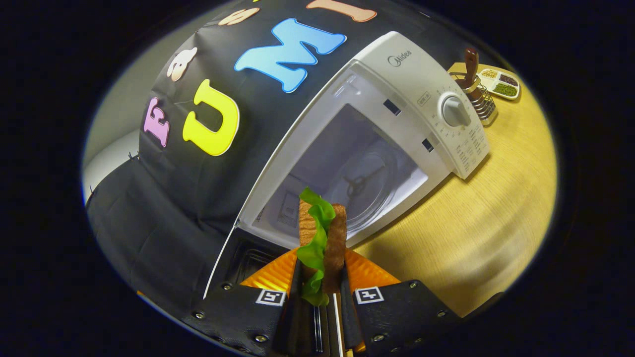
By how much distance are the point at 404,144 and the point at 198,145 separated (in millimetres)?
759

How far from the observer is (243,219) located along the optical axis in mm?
229

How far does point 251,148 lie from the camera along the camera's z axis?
559 millimetres

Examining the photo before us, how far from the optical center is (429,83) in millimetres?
100

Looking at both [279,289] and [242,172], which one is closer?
[279,289]

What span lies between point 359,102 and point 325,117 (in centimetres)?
4.1

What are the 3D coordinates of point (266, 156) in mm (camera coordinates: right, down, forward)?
(-203, -111, 578)

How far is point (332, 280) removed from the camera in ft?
0.317

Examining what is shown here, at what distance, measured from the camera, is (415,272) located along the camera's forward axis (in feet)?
0.513

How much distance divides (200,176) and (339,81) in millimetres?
788

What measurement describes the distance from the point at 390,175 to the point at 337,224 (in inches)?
7.40

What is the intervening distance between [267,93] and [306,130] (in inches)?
17.32

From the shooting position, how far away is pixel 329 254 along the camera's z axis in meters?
0.103

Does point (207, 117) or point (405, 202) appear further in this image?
point (207, 117)

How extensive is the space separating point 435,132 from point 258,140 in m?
0.553

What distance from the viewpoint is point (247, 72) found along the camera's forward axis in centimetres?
40.3

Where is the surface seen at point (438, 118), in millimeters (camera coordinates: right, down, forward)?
(128, -78, 123)

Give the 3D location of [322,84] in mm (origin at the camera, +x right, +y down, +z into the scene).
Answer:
(9, -362, 432)

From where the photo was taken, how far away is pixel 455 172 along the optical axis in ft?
0.616

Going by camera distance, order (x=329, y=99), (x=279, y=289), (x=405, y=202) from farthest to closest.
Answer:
(x=405, y=202) → (x=329, y=99) → (x=279, y=289)

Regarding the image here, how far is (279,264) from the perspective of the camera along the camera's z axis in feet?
0.338

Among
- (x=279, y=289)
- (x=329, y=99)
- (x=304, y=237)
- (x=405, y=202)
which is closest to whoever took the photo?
(x=279, y=289)

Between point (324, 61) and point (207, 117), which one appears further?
point (207, 117)
